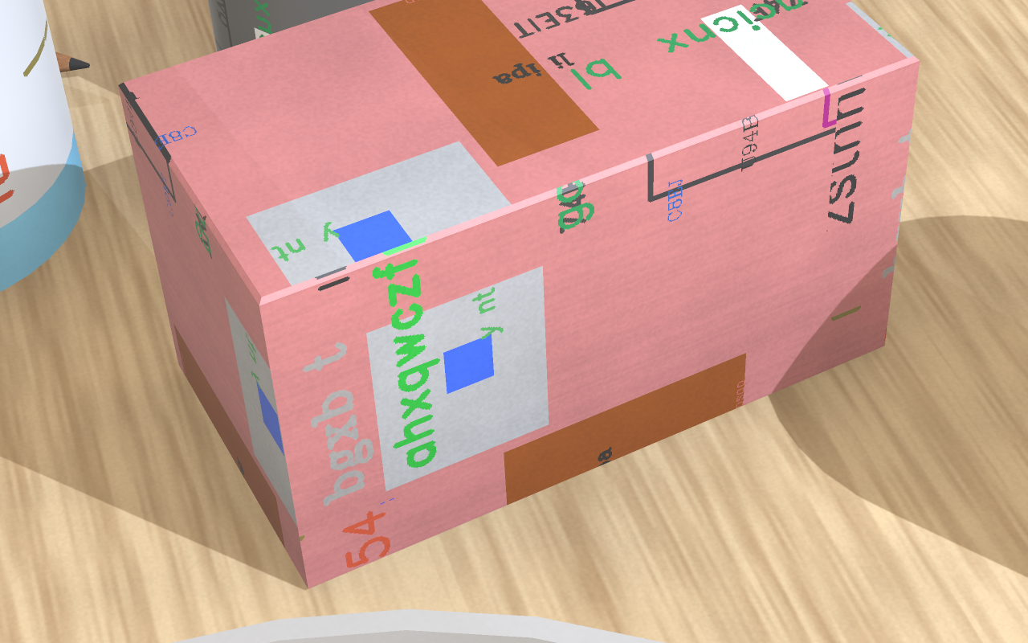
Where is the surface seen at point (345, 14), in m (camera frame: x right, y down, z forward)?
(-0.030, -0.055, 0.358)

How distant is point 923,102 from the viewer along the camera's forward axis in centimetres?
44.6

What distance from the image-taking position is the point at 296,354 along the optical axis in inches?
12.43

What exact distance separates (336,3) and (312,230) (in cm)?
9.4

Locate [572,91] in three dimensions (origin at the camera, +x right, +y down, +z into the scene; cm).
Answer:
(1.0, -3.9, 34.0)

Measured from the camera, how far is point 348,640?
0.747 ft

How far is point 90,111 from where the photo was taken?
45.5 cm

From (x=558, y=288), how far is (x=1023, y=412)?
0.100 meters

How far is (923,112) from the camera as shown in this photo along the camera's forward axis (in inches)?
17.46

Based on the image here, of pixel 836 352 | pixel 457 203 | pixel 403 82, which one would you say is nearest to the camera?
pixel 457 203

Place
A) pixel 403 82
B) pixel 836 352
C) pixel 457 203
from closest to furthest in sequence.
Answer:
pixel 457 203 < pixel 403 82 < pixel 836 352

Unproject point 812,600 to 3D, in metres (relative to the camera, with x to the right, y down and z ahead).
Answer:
(0.051, 0.048, 0.347)

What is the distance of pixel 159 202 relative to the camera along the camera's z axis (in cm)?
35.1

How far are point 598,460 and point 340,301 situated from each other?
7.6cm

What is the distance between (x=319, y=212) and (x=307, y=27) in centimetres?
5.0

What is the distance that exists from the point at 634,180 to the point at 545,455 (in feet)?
0.194

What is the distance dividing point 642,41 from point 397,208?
59 millimetres

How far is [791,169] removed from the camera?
0.345 metres

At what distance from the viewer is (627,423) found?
36.7 centimetres

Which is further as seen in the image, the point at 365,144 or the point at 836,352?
the point at 836,352

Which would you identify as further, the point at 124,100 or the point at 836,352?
the point at 836,352

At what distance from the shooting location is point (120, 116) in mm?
454

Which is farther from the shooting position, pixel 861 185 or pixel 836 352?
pixel 836 352
